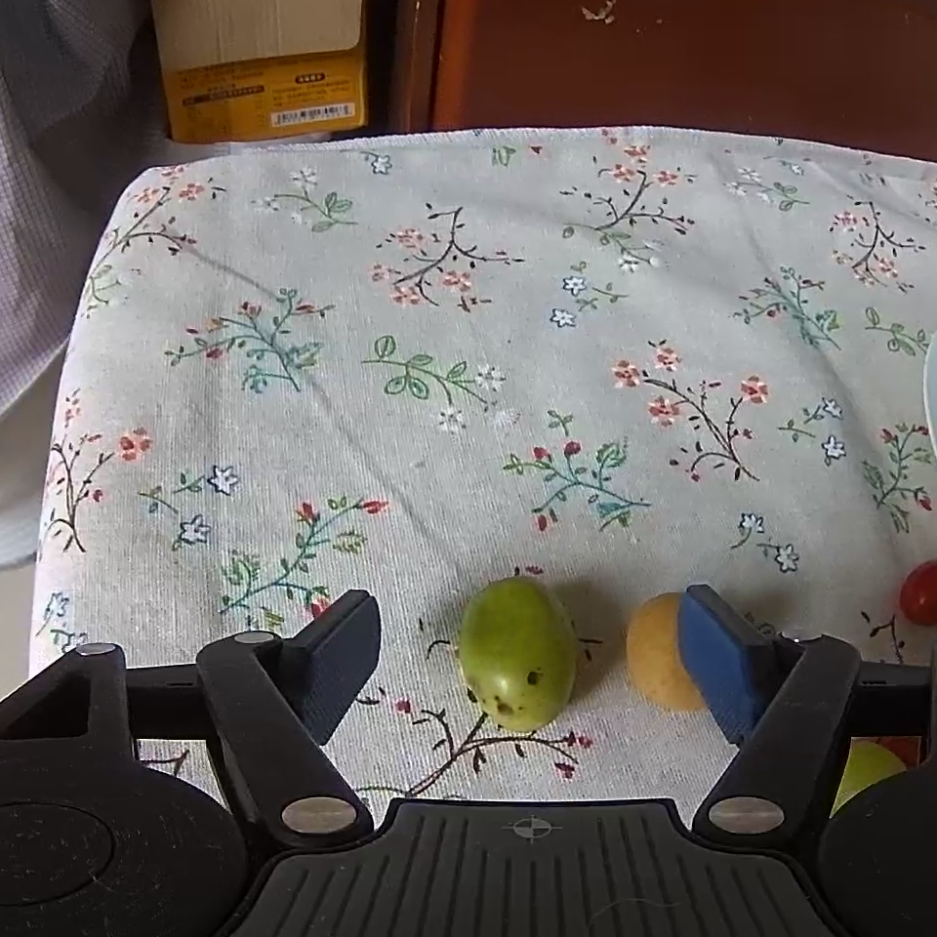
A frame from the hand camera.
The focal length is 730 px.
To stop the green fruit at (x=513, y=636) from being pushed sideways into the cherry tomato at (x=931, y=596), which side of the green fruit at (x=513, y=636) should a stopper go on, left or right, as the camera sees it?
right
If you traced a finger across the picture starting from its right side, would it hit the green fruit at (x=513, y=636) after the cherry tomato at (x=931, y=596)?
yes
